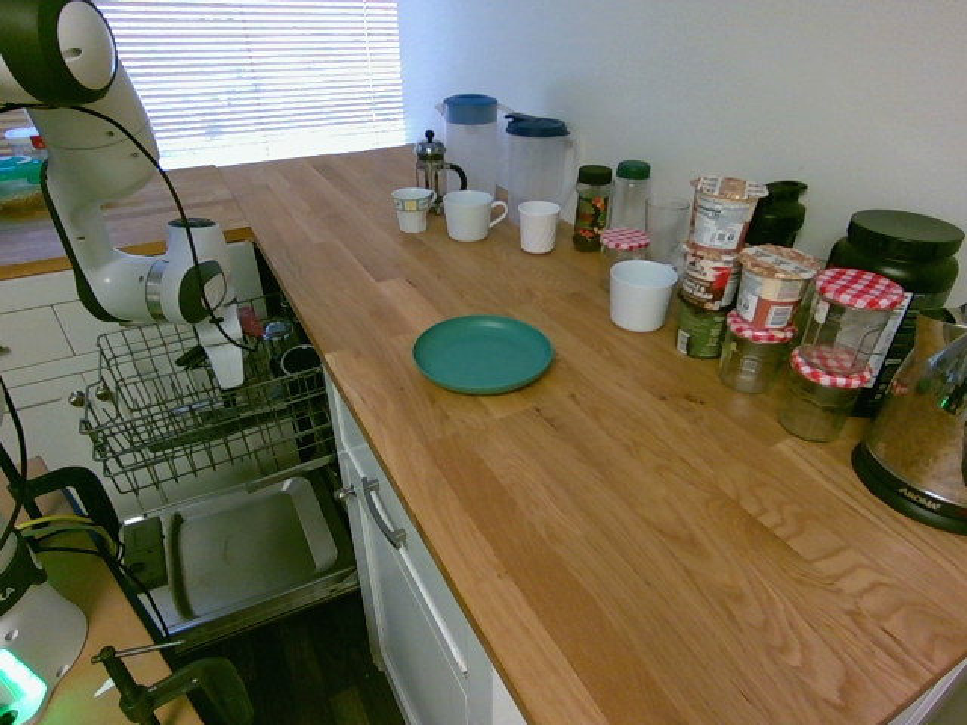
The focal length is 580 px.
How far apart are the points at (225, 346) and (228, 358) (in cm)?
2.0
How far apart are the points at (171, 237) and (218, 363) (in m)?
0.201
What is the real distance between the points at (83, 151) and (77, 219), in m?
0.130
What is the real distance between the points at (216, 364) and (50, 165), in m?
0.347
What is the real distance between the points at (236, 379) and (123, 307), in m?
0.199
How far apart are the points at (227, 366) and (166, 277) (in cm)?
17.8
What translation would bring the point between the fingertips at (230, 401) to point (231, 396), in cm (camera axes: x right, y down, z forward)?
1.1, -0.9, -1.8
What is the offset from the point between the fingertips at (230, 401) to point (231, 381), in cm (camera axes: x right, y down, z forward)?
5.9, -4.1, -12.9
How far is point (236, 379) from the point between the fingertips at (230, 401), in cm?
14.9
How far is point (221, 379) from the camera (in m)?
0.939
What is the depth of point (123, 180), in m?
0.668
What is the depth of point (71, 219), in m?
0.723
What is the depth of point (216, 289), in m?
0.869
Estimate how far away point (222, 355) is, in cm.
92.6
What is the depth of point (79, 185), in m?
0.669
